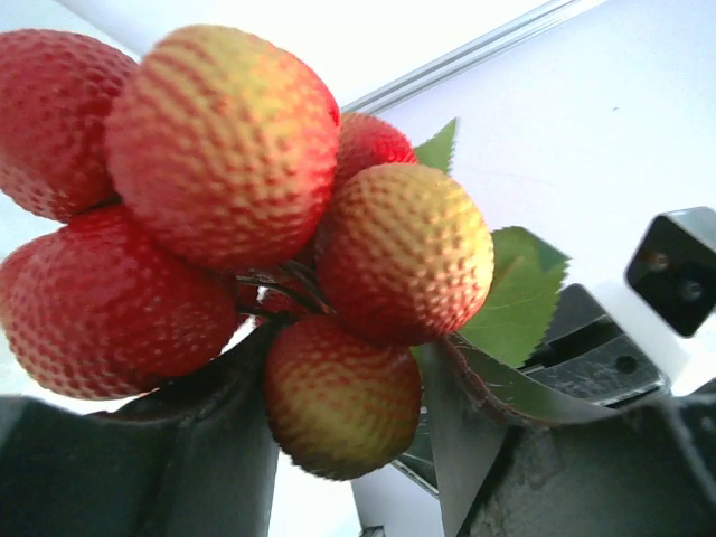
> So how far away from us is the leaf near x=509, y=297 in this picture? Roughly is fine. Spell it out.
Fourteen centimetres.
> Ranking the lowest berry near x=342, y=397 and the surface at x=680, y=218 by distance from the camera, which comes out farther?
The surface at x=680, y=218.
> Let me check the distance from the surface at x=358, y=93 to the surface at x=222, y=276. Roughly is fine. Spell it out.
Seventy-seven centimetres.
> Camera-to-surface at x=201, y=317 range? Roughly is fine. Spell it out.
Eight centimetres.
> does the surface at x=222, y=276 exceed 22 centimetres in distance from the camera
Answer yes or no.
No.
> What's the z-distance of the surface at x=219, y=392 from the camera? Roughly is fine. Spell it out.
Eight centimetres.
